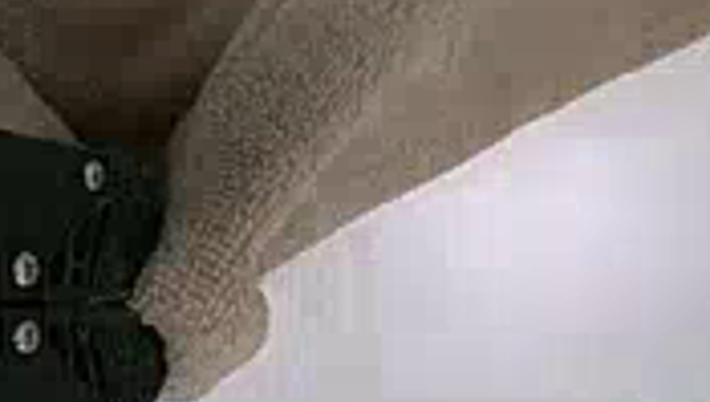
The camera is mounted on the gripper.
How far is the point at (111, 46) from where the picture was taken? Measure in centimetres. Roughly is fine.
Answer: ~32 centimetres
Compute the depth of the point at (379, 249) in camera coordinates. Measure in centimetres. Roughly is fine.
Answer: ~42 centimetres
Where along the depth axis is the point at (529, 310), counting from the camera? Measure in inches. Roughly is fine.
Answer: ~19 inches
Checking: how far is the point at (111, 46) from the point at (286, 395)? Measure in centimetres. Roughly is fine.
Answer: ~18 centimetres
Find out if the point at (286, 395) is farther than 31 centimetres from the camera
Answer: Yes
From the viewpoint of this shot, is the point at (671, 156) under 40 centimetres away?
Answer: No
